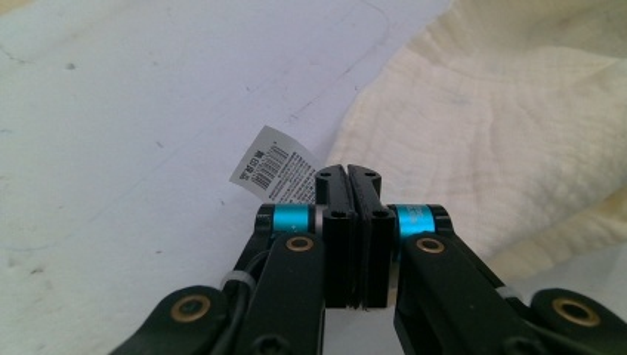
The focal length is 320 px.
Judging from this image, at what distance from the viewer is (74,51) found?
0.229 meters

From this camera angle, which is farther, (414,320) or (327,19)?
(327,19)

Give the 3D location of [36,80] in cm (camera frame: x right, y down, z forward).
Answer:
(-18.7, -6.5, 21.5)

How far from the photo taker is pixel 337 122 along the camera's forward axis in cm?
19.8

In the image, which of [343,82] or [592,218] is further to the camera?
[343,82]

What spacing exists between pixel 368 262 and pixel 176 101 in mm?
179

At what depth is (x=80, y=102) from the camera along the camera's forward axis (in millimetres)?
206

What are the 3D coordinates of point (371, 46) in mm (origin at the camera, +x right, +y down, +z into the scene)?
(42, -95, 231)

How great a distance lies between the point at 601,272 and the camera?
154 millimetres

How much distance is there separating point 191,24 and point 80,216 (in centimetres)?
16.0

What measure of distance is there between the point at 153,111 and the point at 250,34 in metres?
0.092

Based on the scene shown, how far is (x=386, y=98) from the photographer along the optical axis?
0.187 m

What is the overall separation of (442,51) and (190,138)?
16.6 cm

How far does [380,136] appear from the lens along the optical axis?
0.573 feet

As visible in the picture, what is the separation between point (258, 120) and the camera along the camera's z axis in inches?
7.81

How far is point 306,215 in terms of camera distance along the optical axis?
0.268 feet

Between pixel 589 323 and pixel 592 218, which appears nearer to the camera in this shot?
pixel 589 323
